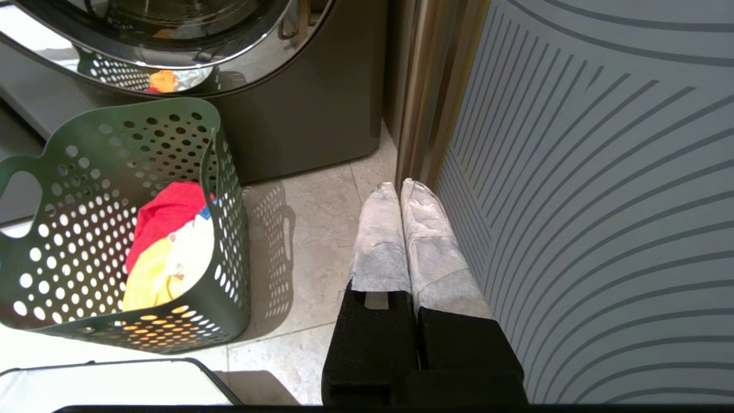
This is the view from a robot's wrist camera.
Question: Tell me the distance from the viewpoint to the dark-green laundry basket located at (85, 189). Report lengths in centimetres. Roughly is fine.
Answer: 65

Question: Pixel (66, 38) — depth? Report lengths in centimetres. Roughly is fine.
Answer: 53

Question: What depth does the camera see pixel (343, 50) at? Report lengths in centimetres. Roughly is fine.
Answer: 67

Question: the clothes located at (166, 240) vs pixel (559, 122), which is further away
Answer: clothes located at (166, 240)

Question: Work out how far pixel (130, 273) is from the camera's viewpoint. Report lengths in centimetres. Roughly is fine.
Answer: 68

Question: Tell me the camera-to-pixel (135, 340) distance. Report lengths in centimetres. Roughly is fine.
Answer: 56

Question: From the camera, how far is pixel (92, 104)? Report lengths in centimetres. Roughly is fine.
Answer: 64

